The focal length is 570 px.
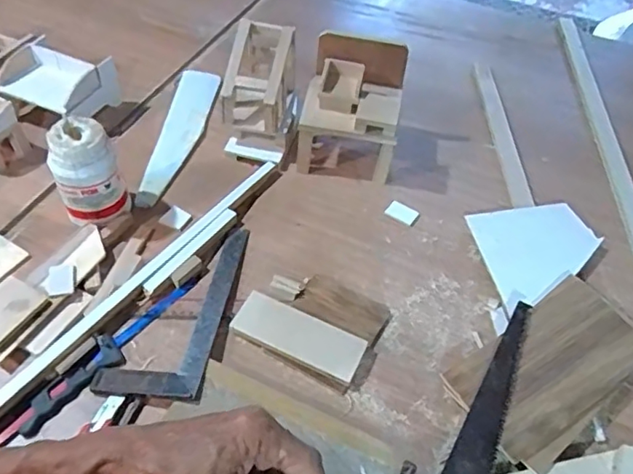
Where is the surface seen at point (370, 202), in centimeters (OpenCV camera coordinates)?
(7.6, -4.9, 79.8)

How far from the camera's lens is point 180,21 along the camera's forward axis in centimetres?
104.7

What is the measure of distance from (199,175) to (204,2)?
18.14 inches

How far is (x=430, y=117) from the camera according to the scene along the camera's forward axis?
91.4 cm

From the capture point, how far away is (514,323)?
2.067 feet

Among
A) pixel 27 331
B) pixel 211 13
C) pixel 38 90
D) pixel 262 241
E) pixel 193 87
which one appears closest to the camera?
pixel 27 331

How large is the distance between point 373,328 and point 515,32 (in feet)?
2.421

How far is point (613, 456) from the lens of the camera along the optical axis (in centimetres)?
56.1

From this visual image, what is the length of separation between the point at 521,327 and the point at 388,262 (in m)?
0.180

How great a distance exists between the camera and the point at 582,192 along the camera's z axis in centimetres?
82.6

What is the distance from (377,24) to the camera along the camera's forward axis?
1.089 meters

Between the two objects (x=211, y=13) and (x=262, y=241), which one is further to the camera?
(x=211, y=13)

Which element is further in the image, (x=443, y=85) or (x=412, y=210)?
(x=443, y=85)

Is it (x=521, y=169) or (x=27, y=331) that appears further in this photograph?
(x=521, y=169)

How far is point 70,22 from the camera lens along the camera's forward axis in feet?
3.366

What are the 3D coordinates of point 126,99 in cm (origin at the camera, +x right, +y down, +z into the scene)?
(-30.0, -21.7, 89.6)

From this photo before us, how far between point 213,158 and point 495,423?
0.523 metres

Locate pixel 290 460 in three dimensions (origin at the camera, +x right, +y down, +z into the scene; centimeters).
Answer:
(-1.5, 13.4, 33.9)

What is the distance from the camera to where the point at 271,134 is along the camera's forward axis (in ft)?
2.684

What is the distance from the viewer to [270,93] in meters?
0.765

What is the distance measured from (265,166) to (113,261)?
249 mm

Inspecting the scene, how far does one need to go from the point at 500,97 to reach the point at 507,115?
48 mm

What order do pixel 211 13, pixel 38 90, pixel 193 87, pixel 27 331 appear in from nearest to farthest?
pixel 27 331 < pixel 38 90 < pixel 193 87 < pixel 211 13
